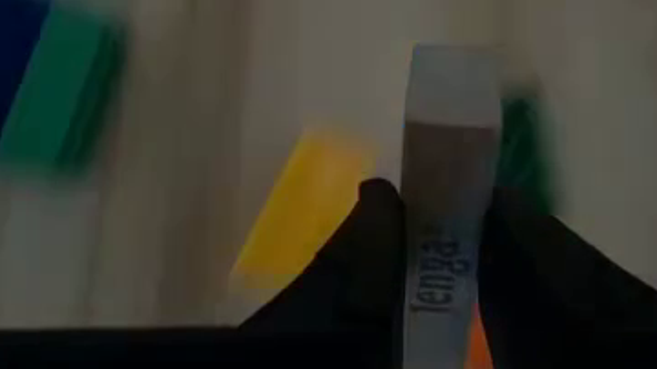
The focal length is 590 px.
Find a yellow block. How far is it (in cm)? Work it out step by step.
Location: (311, 203)
Endpoints: (267, 287), (344, 137)
Span in pixels = √((344 − 267)² + (287 − 137)²) = 169 px
Physical span ≈ 6.4 cm
Depth = focal length × physical span / span in pixels = 590 × 6.4 / 169 = 22.3 cm
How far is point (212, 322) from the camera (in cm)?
23.4
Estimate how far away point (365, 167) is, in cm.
24.1
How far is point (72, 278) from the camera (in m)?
0.224
